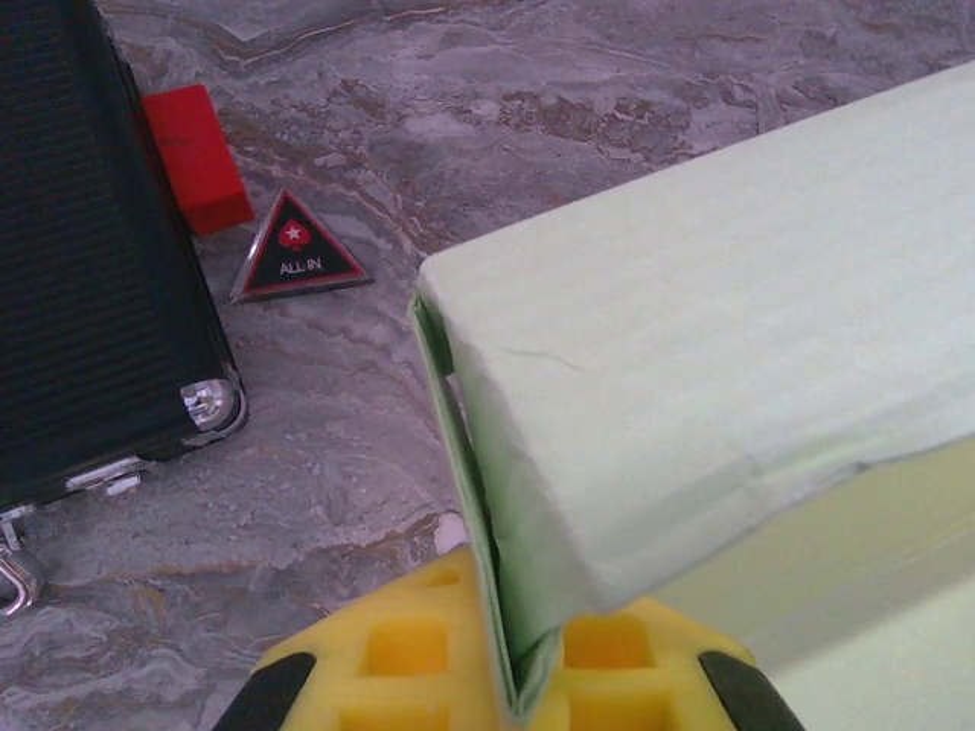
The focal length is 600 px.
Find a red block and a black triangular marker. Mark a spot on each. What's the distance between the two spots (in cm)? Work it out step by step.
Red block: pixel (204, 178), depth ≈ 27.3 cm
Black triangular marker: pixel (296, 258), depth ≈ 29.5 cm
Gap across the image ≈ 4.8 cm
Depth gap = 29.5 − 27.3 = 2.2 cm
Straight-line distance = √(gap across the image² + depth gap²) = √(4.8² + 2.2²) = 5.3 cm
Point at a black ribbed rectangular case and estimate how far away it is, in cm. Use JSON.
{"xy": [119, 379], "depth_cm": 21.4}
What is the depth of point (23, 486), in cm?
20.9
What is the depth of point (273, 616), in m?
0.267
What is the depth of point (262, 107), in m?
0.317
